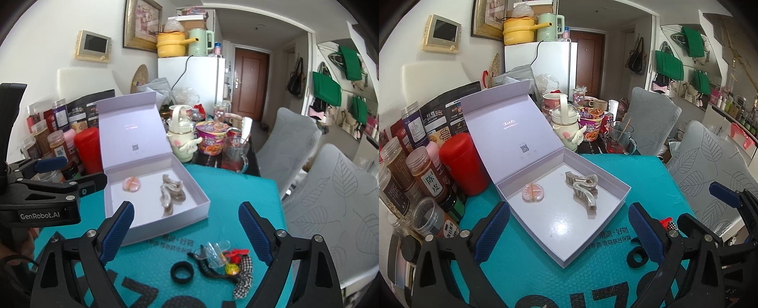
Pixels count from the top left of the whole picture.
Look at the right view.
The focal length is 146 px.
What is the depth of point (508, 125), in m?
0.361
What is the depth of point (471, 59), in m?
0.473
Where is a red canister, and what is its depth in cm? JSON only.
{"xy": [464, 163], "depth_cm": 27.5}
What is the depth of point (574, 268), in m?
0.216
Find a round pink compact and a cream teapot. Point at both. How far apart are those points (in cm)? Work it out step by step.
Round pink compact: at (532, 189), depth ≈ 34.5 cm
Cream teapot: at (566, 125), depth ≈ 41.6 cm
Difference in the image plane ≈ 19.2 cm
Depth difference = 41.6 - 34.5 = 7.1 cm
Straight-line distance = √(difference in the image plane² + depth difference²) = √(19.2² + 7.1²) = 20.5 cm
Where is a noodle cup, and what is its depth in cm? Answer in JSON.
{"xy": [591, 123], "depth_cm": 51.0}
